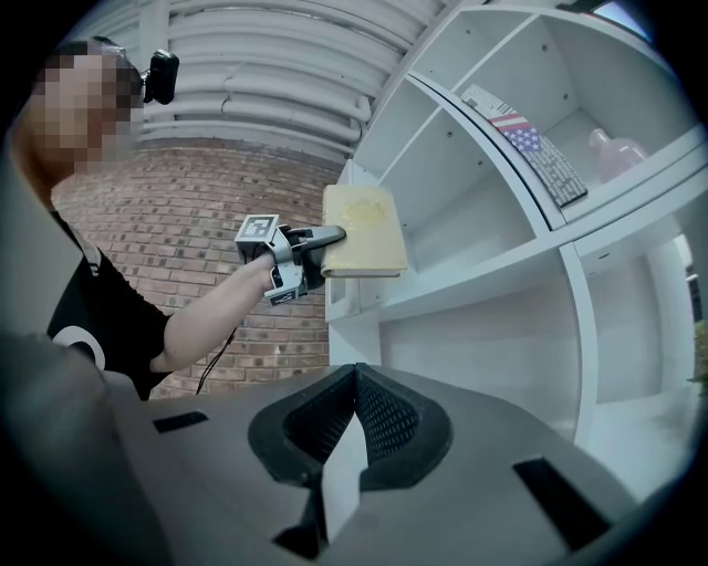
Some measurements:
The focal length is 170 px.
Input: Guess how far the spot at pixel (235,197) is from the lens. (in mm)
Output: I'd estimate 767 millimetres.
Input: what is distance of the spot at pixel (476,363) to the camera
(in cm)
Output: I'd say 38.5 centimetres.
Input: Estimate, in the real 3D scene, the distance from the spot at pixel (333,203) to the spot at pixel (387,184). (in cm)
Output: Just about 17.8 centimetres.
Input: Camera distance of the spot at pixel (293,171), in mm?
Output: It's 995 millimetres away.
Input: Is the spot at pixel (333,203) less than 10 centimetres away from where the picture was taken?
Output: No
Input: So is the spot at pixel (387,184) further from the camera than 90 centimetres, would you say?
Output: No
